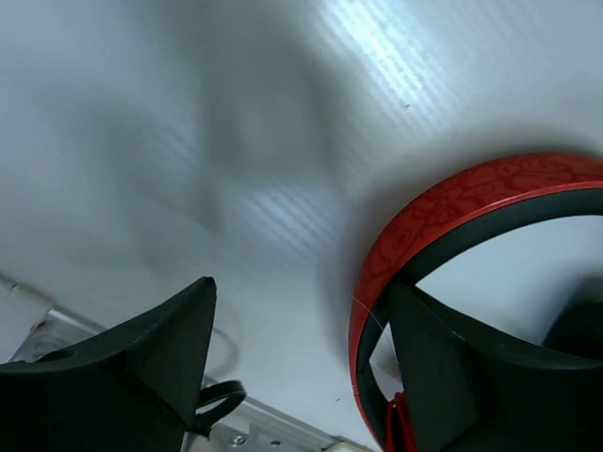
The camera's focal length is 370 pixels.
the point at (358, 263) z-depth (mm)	178
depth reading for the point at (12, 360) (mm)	189
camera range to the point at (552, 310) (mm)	203
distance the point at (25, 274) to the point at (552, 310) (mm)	269
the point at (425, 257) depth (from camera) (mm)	143
